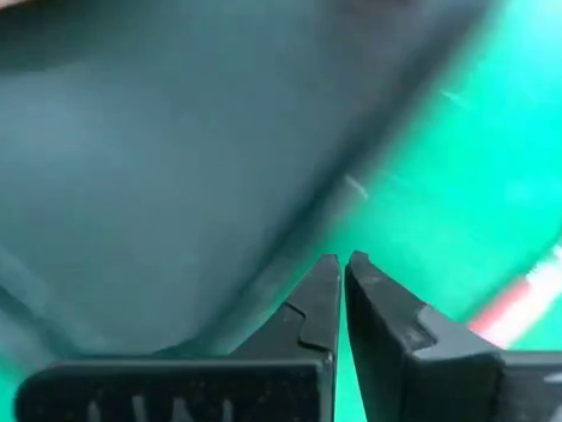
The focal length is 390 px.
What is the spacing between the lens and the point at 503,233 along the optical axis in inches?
7.36

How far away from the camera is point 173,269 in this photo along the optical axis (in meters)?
0.198

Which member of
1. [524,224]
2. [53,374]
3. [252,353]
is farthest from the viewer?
[524,224]

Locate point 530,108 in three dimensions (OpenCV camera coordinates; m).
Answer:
(0.127, -0.052, 0.188)

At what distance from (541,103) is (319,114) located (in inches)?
4.48

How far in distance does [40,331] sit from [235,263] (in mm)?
96

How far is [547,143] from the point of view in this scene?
0.612 feet

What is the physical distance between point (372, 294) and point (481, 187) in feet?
0.464

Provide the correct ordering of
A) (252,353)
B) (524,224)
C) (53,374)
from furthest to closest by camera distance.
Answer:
(524,224) → (252,353) → (53,374)

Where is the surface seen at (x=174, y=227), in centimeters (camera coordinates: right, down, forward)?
(-5.3, 0.8, 20.1)

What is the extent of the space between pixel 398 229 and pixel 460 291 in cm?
4.4

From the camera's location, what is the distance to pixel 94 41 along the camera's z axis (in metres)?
0.211

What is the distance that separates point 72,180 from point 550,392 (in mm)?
221

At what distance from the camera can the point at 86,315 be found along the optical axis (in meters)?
0.198

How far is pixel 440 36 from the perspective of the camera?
0.633ft

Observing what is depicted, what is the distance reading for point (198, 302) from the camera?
0.197m

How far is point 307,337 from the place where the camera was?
0.205ft

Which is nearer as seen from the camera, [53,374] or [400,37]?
[53,374]

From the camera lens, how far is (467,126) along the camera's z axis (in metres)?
0.191

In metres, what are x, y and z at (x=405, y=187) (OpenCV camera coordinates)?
(0.063, -0.012, 0.193)

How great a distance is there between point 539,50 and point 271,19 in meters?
0.140

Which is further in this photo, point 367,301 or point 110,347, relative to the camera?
point 110,347

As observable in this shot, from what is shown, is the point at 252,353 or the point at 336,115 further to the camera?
the point at 336,115
